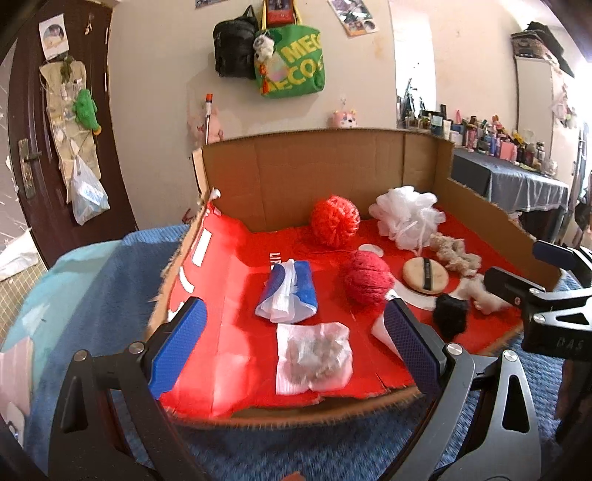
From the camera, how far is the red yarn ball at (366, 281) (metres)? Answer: Approx. 0.182 metres.
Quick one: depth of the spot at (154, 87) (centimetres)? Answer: Approx. 89.8 centimetres.
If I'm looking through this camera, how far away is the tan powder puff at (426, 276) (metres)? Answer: Approx. 0.206 metres.
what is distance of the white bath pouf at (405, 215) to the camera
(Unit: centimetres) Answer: Approx. 25.4 centimetres.
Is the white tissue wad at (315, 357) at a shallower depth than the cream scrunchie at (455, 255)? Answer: Yes.
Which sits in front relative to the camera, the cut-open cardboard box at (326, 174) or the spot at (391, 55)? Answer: The cut-open cardboard box at (326, 174).
